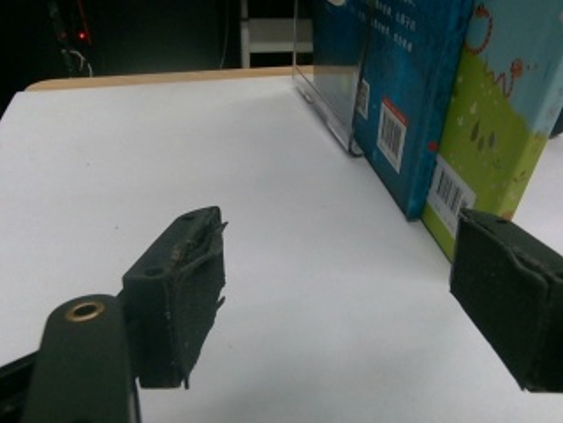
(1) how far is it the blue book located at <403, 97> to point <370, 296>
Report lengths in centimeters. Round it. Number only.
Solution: 11
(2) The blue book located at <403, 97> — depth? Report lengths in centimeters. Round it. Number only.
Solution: 20
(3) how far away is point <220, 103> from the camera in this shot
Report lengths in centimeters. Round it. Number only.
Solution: 35
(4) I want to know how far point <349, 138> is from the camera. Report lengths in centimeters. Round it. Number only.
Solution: 27
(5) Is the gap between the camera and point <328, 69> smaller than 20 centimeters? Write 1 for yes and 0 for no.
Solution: 0
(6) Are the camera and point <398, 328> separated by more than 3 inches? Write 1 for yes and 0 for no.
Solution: 1
